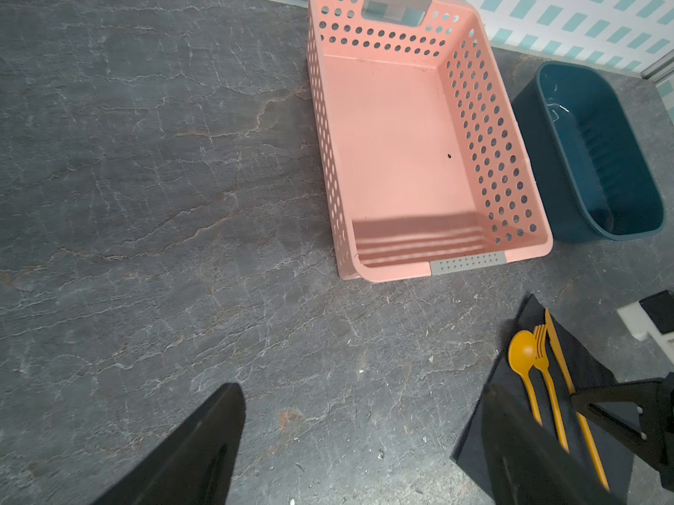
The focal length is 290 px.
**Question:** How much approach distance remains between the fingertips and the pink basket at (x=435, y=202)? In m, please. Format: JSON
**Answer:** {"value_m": 0.274}

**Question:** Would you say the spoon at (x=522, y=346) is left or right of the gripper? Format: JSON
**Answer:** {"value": "right"}

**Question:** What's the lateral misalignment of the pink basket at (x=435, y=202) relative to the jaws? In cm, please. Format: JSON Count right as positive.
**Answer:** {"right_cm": 9.6}

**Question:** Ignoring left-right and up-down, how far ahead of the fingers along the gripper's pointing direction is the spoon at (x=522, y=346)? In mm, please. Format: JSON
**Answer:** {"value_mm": 174}

